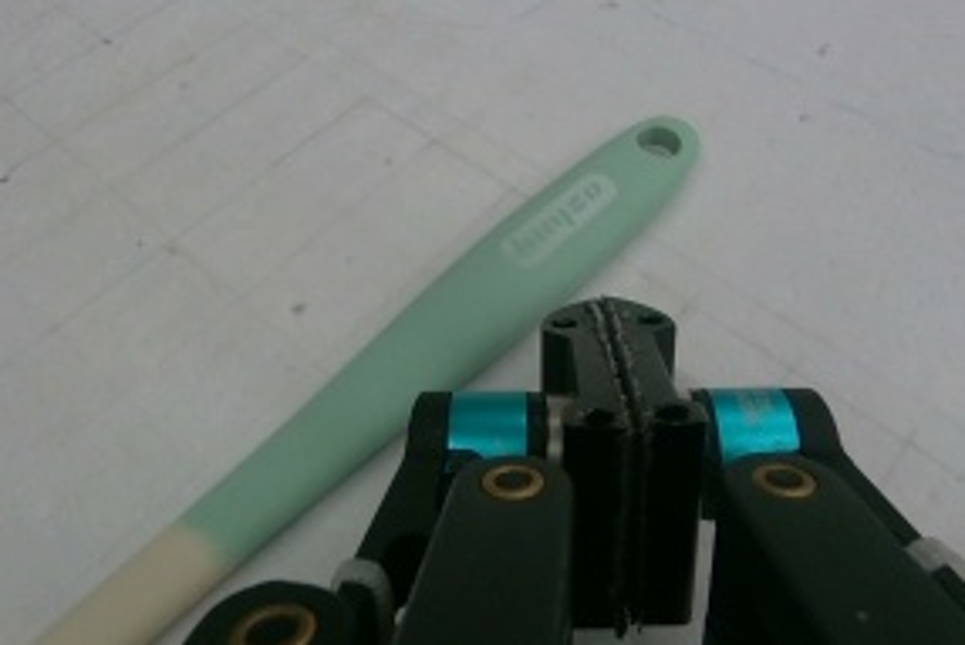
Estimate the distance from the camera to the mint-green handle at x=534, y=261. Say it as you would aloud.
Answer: twelve centimetres
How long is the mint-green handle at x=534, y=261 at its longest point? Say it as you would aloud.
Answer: eleven centimetres
